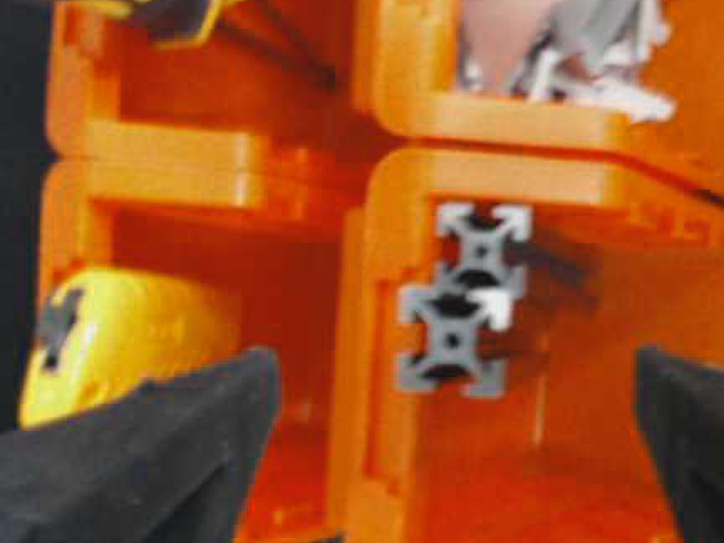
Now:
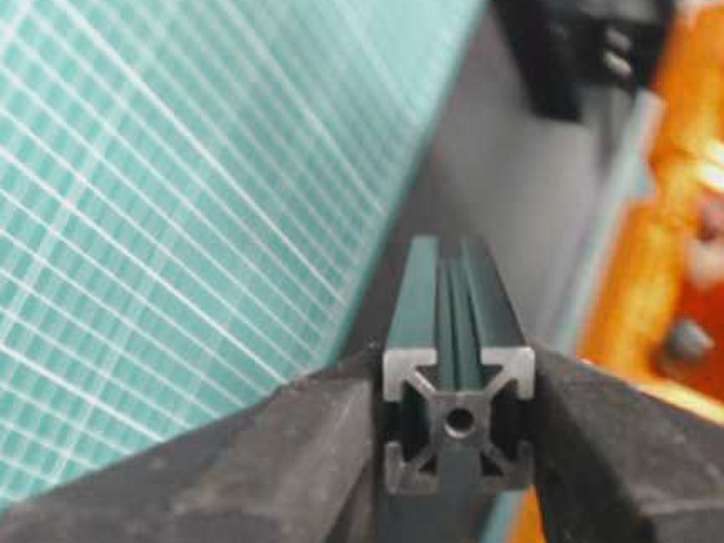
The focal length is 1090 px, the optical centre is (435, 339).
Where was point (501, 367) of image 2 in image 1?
moved
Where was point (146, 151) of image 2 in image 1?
out of view
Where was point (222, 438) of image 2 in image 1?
on the gripper
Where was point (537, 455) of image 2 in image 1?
on the gripper
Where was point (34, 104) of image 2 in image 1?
out of view
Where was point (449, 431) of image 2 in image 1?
moved
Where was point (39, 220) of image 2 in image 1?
out of view
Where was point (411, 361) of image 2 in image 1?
moved
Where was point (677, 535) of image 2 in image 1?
on the gripper
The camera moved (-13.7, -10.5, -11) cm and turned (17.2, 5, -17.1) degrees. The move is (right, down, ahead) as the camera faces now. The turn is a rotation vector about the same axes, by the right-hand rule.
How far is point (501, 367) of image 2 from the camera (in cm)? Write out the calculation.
Same point in image 1: it moved, so can't triangulate
Estimated depth ≈ 14.1 cm
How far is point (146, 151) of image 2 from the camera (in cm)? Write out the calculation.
Same point in image 1: out of view, so can't triangulate
Estimated depth ≈ 36.7 cm
